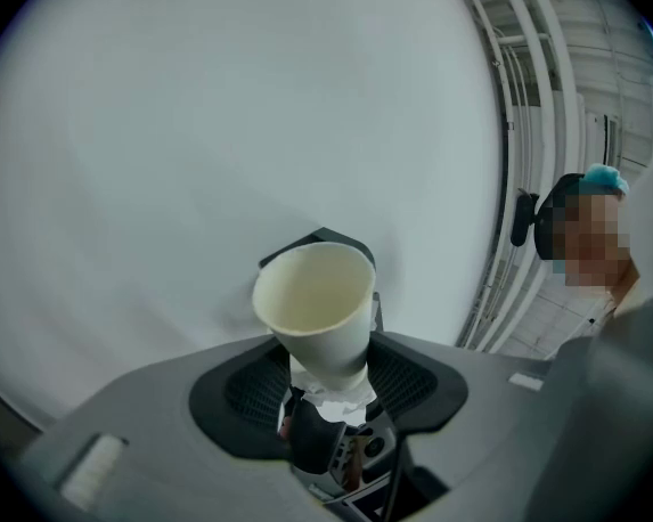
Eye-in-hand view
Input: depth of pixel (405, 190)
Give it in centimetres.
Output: 32.4 centimetres
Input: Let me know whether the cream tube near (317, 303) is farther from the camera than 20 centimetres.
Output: no
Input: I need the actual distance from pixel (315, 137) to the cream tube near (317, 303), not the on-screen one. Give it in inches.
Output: 8.7 inches
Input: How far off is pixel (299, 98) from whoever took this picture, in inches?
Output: 6.6 inches
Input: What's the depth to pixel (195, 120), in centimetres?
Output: 12.5 centimetres
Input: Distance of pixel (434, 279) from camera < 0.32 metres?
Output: no
